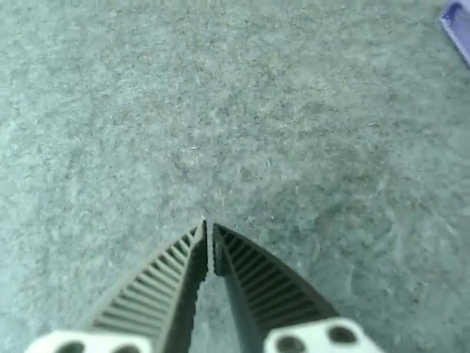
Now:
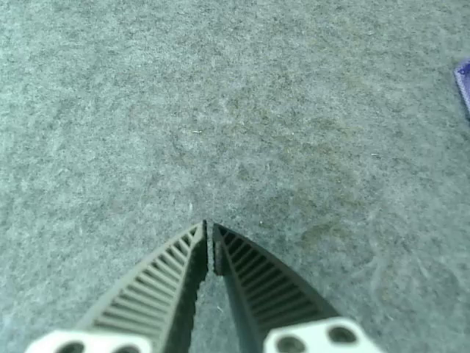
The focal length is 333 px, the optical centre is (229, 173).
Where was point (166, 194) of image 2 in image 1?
[179, 212]
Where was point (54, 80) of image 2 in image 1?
[62, 135]
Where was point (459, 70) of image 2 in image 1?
[443, 16]
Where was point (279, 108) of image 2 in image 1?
[268, 104]
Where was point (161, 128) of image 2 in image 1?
[162, 152]
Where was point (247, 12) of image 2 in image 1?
[219, 23]
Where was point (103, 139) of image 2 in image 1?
[114, 176]
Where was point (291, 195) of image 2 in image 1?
[297, 185]
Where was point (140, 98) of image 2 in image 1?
[138, 131]
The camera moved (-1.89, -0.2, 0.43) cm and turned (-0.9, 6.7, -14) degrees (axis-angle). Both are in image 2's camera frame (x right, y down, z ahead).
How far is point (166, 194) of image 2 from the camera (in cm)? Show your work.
In image 1: (179, 212)
Lens distortion: small
Without the rotation = (179, 212) rotated by (0.9, -6.7, 14) degrees = (131, 189)
Shift in x = 131 - 166 = -35 px
Pixels from centre = 131 - 229 = -98 px
Depth = (focal length × move right - pixels from centre × move ahead) / shift = (333 × (-1.89) - (-98) × 0.43) / (-35) = (-629.37 - (-42.14)) / (-35) = -587.23 / (-35) = 16.8 cm
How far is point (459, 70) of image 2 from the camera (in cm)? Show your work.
In image 1: (443, 16)
Lens distortion: small
Without the rotation = (443, 16) rotated by (0.9, -6.7, 14) degrees = (422, 69)
Shift in x = 422 - 459 = -37 px
Pixels from centre = 422 - 229 = 193 px
Depth = (focal length × move right - pixels from centre × move ahead) / shift = (333 × (-1.89) - 193 × 0.43) / (-37) = (-629.37 - 82.99) / (-37) = -712.36 / (-37) = 19.3 cm
